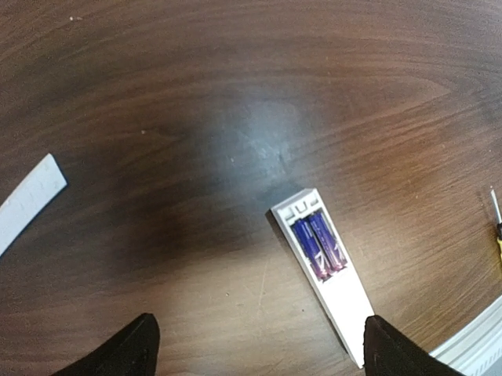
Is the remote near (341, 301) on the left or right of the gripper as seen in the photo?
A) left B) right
B

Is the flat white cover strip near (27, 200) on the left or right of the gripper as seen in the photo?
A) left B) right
A

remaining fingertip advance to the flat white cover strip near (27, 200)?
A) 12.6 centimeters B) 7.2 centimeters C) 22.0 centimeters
B

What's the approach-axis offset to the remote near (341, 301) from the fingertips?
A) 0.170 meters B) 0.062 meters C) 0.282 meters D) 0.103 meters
B

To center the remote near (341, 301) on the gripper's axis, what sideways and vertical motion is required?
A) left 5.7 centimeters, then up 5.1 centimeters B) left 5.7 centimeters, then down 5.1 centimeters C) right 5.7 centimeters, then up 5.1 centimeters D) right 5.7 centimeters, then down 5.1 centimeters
D

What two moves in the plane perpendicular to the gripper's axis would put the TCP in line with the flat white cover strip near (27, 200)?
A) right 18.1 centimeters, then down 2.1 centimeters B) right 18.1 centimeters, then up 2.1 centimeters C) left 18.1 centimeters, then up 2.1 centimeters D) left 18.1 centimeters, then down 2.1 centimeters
C

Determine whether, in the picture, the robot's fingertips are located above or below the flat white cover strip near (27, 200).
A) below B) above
A

